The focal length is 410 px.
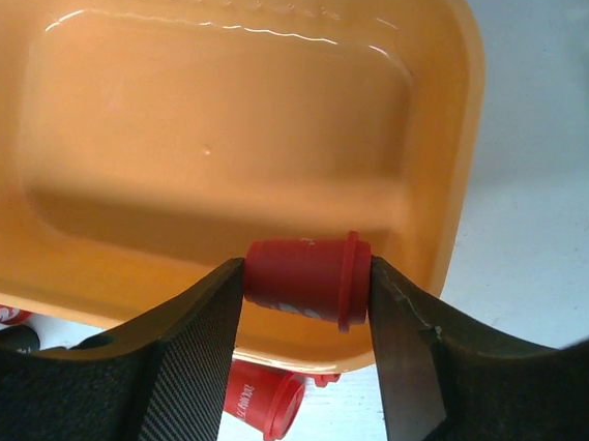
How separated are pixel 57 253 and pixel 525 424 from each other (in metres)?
0.24

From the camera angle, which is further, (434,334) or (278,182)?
(278,182)

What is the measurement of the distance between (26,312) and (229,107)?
169 millimetres

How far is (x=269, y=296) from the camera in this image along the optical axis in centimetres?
14.5

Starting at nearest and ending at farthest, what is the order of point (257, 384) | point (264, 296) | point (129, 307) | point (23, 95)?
point (264, 296) → point (129, 307) → point (257, 384) → point (23, 95)

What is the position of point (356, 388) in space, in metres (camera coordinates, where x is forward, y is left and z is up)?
(0.228, -0.035, -0.095)

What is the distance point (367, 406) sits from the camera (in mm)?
227

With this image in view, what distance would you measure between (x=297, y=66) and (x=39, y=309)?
0.17 metres

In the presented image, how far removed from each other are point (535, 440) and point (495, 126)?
19.0 centimetres

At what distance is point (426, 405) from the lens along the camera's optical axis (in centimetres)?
7.7

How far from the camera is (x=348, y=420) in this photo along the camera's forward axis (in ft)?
0.75

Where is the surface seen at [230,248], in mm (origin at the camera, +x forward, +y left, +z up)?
(229, 36, -16)

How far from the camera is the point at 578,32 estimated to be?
0.20 m

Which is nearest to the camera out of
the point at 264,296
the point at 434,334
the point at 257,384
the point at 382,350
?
the point at 434,334

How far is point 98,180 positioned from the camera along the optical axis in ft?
0.78

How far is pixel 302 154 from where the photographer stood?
8.61 inches

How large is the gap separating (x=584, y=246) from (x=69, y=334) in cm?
29.5

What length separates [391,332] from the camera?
108mm

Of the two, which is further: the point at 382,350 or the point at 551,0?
the point at 551,0

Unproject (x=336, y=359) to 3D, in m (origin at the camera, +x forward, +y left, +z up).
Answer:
(0.158, -0.017, -0.054)

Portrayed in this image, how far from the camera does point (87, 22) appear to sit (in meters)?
0.23

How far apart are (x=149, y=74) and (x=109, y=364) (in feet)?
0.68
